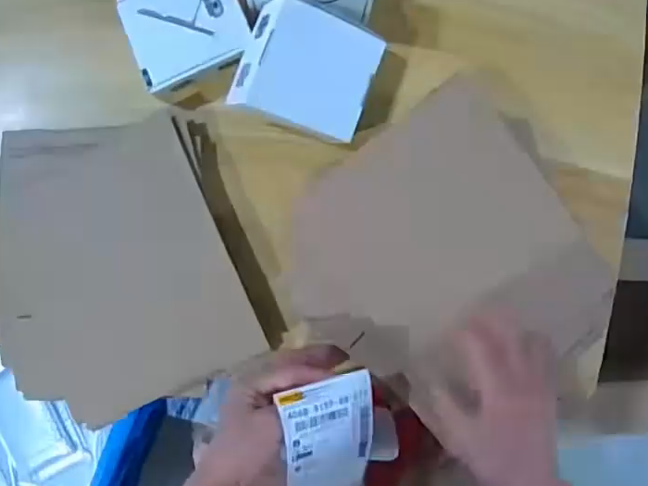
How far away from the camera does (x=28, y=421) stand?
105.0 cm

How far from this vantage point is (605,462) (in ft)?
3.506

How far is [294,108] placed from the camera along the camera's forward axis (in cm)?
46.4

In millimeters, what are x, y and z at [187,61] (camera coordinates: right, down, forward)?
(-115, -158, 462)

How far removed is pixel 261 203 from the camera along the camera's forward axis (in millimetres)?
501

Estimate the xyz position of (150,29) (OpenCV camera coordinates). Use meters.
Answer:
(-0.149, -0.190, 0.456)

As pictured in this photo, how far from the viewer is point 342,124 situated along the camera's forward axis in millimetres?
466

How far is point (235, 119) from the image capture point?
1.647 feet

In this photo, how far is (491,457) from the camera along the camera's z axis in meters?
0.368

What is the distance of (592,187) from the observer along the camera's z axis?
19.86 inches

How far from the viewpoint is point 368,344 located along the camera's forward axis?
19.06 inches

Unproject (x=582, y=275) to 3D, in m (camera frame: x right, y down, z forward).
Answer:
(0.231, 0.022, 0.481)
